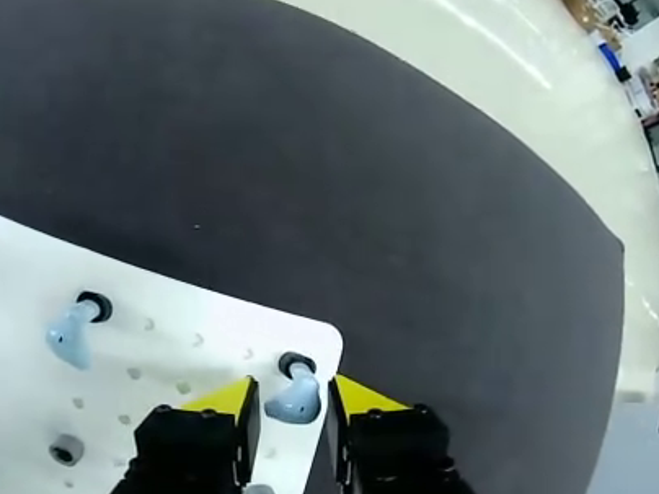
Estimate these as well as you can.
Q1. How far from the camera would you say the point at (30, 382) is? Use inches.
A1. approx. 3 in

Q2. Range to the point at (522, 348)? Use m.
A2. approx. 0.19 m

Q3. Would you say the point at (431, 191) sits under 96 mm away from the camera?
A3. no

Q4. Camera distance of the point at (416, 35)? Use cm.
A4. approx. 22 cm

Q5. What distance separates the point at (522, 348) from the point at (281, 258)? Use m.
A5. approx. 0.16 m

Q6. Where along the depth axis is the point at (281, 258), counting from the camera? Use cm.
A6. approx. 14 cm

